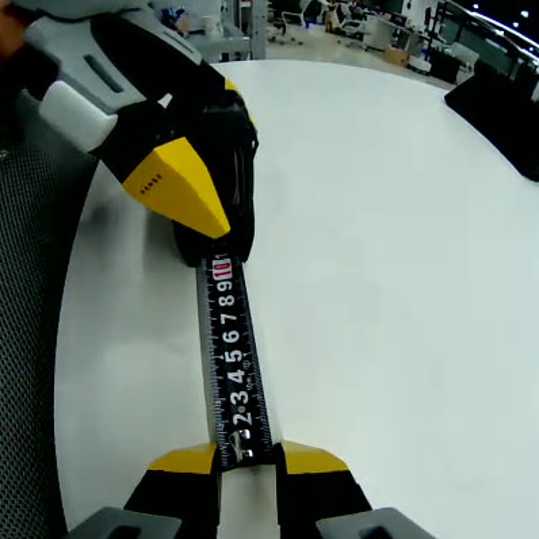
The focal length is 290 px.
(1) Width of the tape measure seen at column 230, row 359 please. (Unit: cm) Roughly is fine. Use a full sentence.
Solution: Measured across, the tape measure seen at column 230, row 359 comes to 3 cm.
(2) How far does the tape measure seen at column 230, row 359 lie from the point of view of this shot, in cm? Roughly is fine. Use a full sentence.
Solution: Along the camera's viewing axis, the tape measure seen at column 230, row 359 is 13 cm out.
